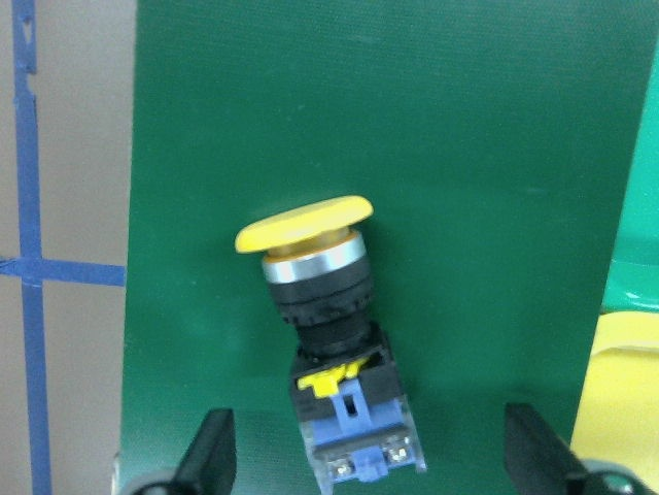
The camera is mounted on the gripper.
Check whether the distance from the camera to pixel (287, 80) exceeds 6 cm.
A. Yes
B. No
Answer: A
